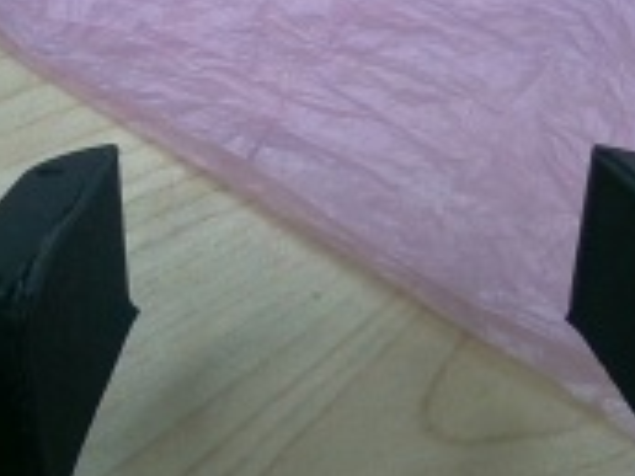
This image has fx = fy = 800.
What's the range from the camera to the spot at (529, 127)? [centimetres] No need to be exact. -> 14 centimetres
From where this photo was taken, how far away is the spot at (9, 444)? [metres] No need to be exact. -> 0.07 metres
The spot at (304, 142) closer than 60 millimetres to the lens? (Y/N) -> N
